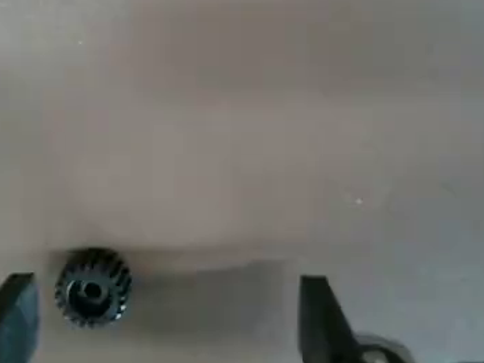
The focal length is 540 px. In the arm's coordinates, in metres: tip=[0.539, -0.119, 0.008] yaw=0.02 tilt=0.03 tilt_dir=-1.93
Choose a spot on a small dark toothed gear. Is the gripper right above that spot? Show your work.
Small dark toothed gear: pixel (94, 285)
Spot straight below the gripper: (173, 275)
Error right in the picture ≈ -0.024 m
Error up in the picture ≈ -0.002 m
Picture right, in the arm's axes = (cos(yaw), sin(yaw)) = (cos(0.02), sin(0.02)) = (1.000, 0.020)
Picture up, in the arm's axes = (-sin(yaw), cos(yaw)) = (-0.020, 1.000)
Move = error right · picture right + error up · picture up = -0.024 · (1.000, 0.020) + (-0.002) · (-0.020, 1.000) = (-0.024, -0.002) m
Target = tip + move = (0.539, -0.119) + (-0.024, -0.002) = (0.515, -0.121) m
Distance to move = √((-0.024)² + (-0.002)²) = 0.024 m
Lined up (within 0.02 m)? 0.024 ≥ 0.02, so no
